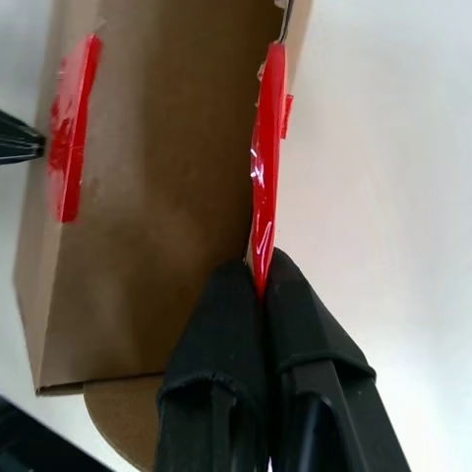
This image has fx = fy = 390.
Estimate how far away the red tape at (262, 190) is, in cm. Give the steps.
Physical size ≈ 4.6 cm
Opposite edges: (252, 271), (282, 42)
Size in pixels = √((282 - 252)² + (271 - 42)²) = 231 px
Depth = focal length · physical size / size in pixels = 390 · 4.6 / 231 = 7.8 cm
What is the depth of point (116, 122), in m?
0.098
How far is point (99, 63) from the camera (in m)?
0.095
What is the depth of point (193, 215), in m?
0.106
